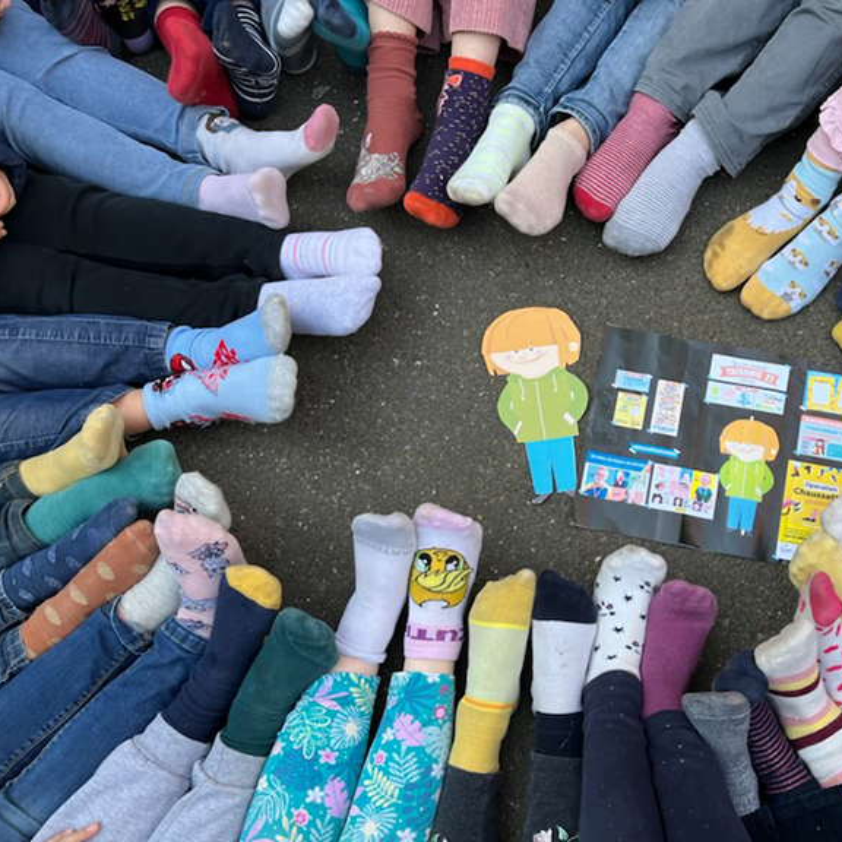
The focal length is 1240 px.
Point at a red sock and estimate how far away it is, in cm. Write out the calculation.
Position in the image: (386, 123)
Endpoints: (374, 208), (398, 34)
Size in the image = √((398 - 374)² + (208 - 34)²) = 176 px
Actual size ≈ 23.4 cm
Depth = focal length × actual size / size in the image = 1240 × 23.4 / 176 = 164.9 cm
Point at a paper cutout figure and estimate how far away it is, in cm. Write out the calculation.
Position in the image: (540, 391)
Endpoints: (525, 307), (557, 490)
Size in the image = √((557 - 525)² + (490 - 307)²) = 186 px
Actual size ≈ 24.3 cm
Depth = focal length × actual size / size in the image = 1240 × 24.3 / 186 = 162.0 cm
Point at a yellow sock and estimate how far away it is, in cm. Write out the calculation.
Position in the image: (493, 671)
Endpoints: (471, 771), (515, 573)
Size in the image = √((515 - 471)² + (771 - 573)²) = 203 px
Actual size ≈ 24.0 cm
Depth = focal length × actual size / size in the image = 1240 × 24.0 / 203 = 146.6 cm
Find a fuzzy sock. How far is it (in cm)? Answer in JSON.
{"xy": [819, 718], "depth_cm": 140.9}
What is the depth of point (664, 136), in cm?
164.2
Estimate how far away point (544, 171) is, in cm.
160.2
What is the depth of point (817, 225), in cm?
160.5
